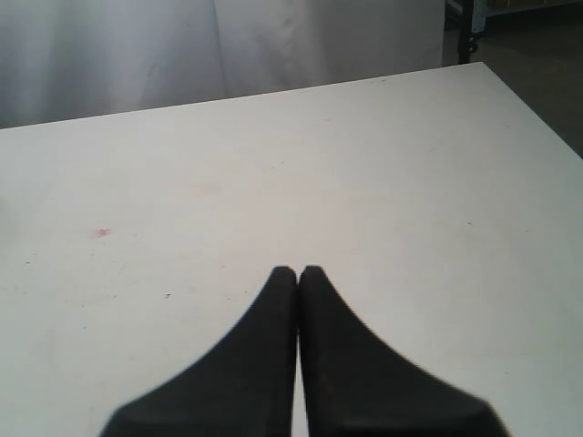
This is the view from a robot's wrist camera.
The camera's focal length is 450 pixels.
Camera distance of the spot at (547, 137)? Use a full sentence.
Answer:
The distance between the lens and the spot at (547, 137) is 18.8 inches.
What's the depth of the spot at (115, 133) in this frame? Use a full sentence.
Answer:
The range from the camera to the spot at (115, 133) is 24.2 inches.
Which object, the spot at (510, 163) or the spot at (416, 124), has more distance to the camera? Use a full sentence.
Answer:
Between the spot at (510, 163) and the spot at (416, 124), the one lying at greater depth is the spot at (416, 124).
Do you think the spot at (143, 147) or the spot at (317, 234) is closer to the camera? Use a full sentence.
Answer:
The spot at (143, 147) and the spot at (317, 234) differ in depth, and the closer of them is the spot at (317, 234).
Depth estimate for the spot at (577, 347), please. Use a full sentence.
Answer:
From where the picture was taken, the spot at (577, 347) is about 11.1 inches away.
